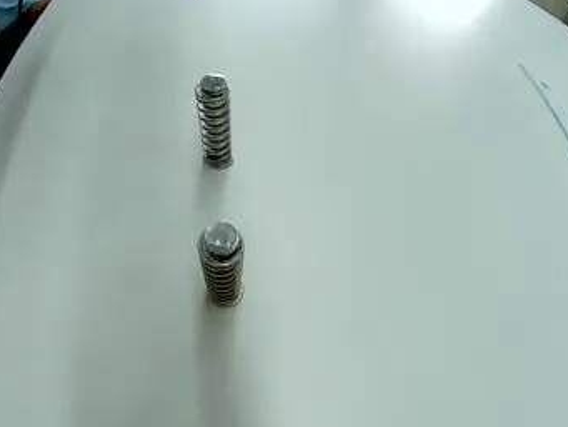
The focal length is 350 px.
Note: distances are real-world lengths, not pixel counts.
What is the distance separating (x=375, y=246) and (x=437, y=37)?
28.5cm

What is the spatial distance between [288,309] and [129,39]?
0.258m

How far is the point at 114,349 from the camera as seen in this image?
0.463 feet

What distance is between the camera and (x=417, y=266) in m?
0.185

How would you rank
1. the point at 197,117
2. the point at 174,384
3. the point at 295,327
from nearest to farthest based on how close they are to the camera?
the point at 174,384, the point at 295,327, the point at 197,117

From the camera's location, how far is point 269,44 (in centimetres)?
26.7

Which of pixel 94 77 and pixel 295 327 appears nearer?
pixel 295 327

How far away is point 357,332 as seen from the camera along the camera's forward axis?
0.532 ft

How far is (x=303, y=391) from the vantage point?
14.5cm

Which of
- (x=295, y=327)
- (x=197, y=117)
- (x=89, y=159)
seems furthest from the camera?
(x=197, y=117)

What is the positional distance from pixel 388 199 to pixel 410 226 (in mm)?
20

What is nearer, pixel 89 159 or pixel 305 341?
pixel 305 341

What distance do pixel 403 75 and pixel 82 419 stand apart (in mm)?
324

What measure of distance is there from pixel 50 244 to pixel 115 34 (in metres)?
0.209

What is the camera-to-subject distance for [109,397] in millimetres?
129

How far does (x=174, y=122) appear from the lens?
21.2 centimetres

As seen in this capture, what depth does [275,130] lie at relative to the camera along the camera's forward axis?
0.713 ft

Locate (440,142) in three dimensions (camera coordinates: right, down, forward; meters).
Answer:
(0.114, -0.056, 0.238)

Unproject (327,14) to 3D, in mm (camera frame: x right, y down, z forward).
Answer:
(50, -199, 310)

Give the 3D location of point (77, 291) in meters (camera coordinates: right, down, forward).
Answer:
(-0.103, 0.036, 0.152)

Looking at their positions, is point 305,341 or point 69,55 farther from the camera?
point 69,55

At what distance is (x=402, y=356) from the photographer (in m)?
0.160

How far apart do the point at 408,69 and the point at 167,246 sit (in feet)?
0.815
